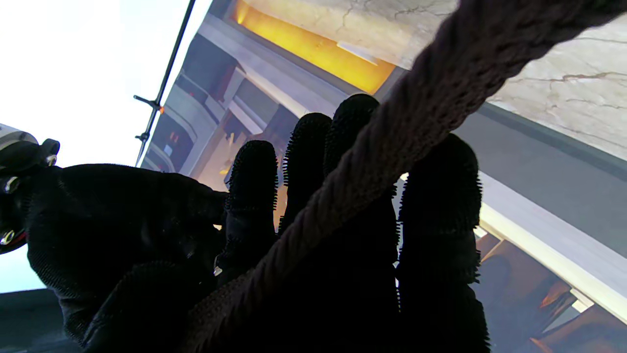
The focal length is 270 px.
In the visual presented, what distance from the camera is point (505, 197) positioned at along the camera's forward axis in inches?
13.15

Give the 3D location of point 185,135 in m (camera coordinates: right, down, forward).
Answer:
(-0.407, -0.171, 0.902)

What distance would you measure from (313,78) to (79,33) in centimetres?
74.8

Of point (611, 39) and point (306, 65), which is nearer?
point (611, 39)

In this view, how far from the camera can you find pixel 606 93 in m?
0.196

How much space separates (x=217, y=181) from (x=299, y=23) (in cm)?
43.9

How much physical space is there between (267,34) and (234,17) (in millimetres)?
208

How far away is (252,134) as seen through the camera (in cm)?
67.9

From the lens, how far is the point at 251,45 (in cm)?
76.8

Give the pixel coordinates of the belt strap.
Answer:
(392,147)

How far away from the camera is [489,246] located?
1.084 feet

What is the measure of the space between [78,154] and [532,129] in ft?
4.245

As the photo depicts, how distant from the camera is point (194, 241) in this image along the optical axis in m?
0.154

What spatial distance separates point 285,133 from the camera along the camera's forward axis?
1.985 ft

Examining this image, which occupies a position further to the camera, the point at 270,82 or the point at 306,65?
the point at 270,82

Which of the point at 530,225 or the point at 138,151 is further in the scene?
the point at 138,151

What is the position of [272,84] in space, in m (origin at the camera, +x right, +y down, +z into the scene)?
(-0.085, -0.255, 0.672)

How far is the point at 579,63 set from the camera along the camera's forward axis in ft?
0.601
